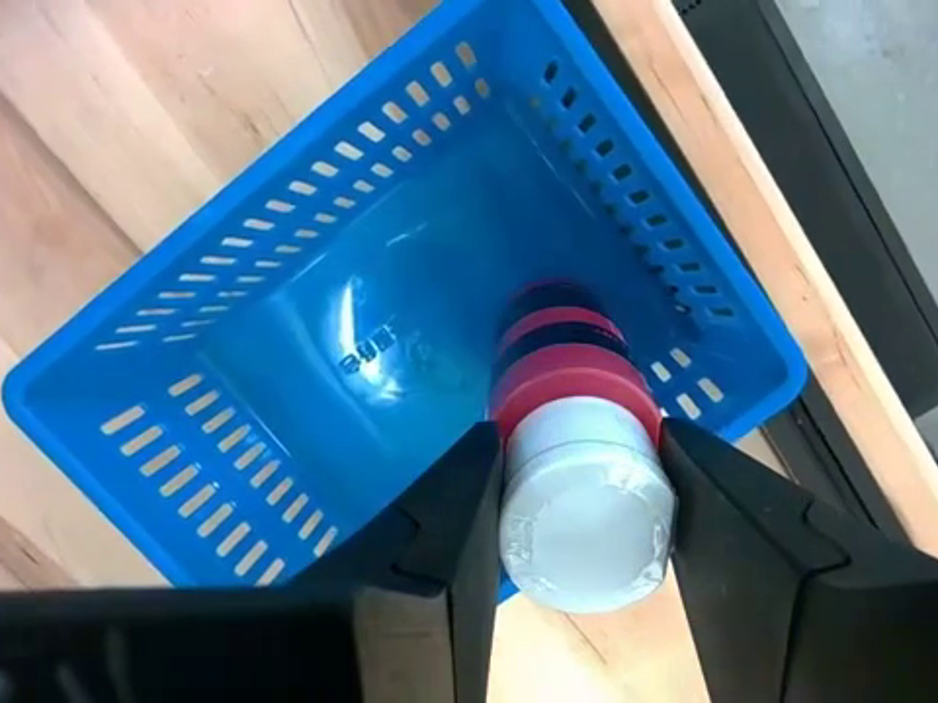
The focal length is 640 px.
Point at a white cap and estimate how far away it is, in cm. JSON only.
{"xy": [587, 496], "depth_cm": 9.2}
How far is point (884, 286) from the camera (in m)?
0.540
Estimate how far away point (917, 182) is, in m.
1.032
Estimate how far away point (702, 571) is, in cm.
9.2
